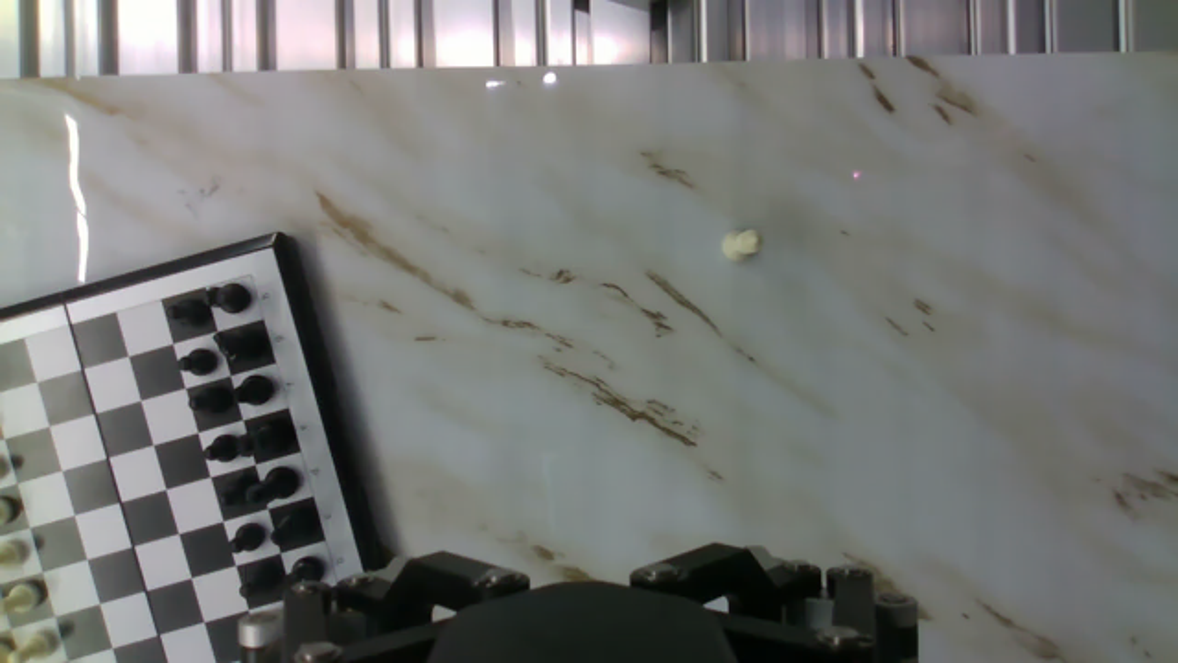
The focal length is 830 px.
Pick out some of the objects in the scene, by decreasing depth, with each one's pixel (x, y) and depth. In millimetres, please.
1. white chess piece: [739, 245], 418 mm
2. black and white chessboard: [170, 457], 407 mm
3. black chess piece: [300, 523], 407 mm
4. black chess piece: [265, 577], 407 mm
5. black chess piece: [273, 439], 406 mm
6. black chess piece: [304, 569], 406 mm
7. black chess piece: [249, 343], 406 mm
8. black chess piece: [236, 494], 405 mm
9. black chess piece: [251, 536], 405 mm
10. black chess piece: [227, 448], 403 mm
11. black chess piece: [280, 483], 403 mm
12. black chess piece: [194, 312], 403 mm
13. black chess piece: [218, 398], 403 mm
14. black chess piece: [256, 389], 403 mm
15. white chess piece: [11, 553], 403 mm
16. black chess piece: [230, 299], 403 mm
17. black chess piece: [201, 361], 401 mm
18. white chess piece: [21, 597], 400 mm

